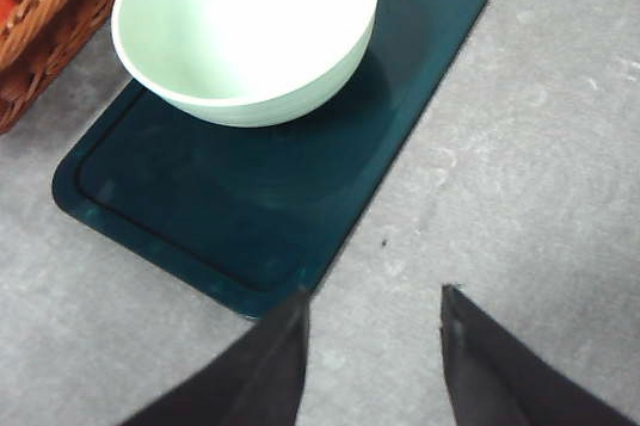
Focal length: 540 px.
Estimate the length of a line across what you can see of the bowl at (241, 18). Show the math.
True span ≈ 13.1 cm
Edge pixels: (112, 13), (374, 13)
Span in the image = 374 - 112 = 262 px
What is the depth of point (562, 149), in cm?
28.2
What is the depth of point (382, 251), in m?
0.27
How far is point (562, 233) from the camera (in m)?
0.26
